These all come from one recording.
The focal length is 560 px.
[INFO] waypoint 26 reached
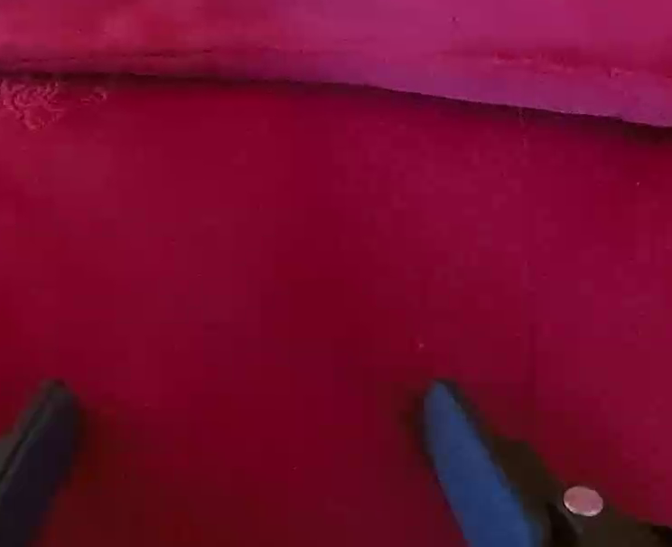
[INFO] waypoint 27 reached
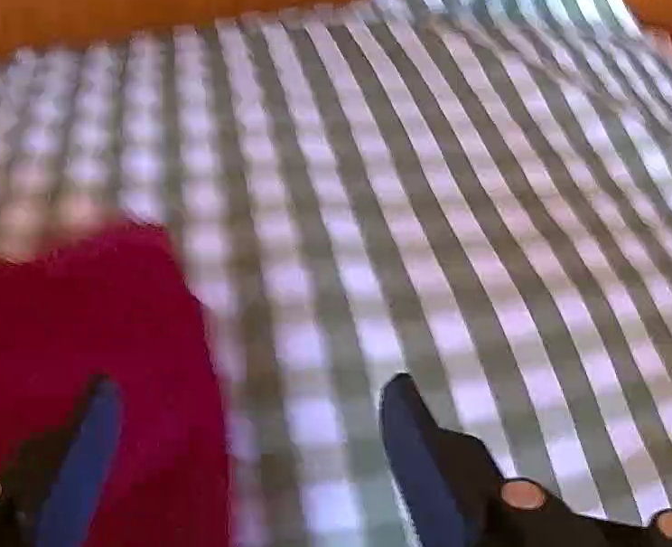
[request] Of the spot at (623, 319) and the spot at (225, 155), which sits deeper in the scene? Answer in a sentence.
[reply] Between the spot at (623, 319) and the spot at (225, 155), the object deeper in the scene is the spot at (225, 155).
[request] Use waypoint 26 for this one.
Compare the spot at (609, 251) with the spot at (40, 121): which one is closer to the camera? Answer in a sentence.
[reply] Comparing the spot at (609, 251) with the spot at (40, 121), the nearer to the camera is the spot at (609, 251).
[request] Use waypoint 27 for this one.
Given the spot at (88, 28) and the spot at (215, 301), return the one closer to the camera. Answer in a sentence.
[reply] Of the spot at (88, 28) and the spot at (215, 301), the lower depth value goes to the spot at (215, 301).
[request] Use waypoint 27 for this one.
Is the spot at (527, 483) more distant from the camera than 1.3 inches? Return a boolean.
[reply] true
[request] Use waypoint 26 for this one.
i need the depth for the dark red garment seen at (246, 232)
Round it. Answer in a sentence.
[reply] Along the camera's viewing axis, the dark red garment seen at (246, 232) is 5 inches out.
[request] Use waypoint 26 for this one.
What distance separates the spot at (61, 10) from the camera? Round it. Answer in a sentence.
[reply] The distance from the camera to the spot at (61, 10) is 7 inches.
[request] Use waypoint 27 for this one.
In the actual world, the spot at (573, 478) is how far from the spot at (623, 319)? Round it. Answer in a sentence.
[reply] Between the spot at (573, 478) and the spot at (623, 319), the distance is 3 inches.
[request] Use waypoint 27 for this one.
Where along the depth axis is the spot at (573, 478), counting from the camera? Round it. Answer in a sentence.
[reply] The image puts the spot at (573, 478) at a depth of 7 inches.
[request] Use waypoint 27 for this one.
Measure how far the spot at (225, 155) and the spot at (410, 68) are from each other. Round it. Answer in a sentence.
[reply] The estimated distance from the spot at (410, 68) to the spot at (225, 155) is 6 inches.
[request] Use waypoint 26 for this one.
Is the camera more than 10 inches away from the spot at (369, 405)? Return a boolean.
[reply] false
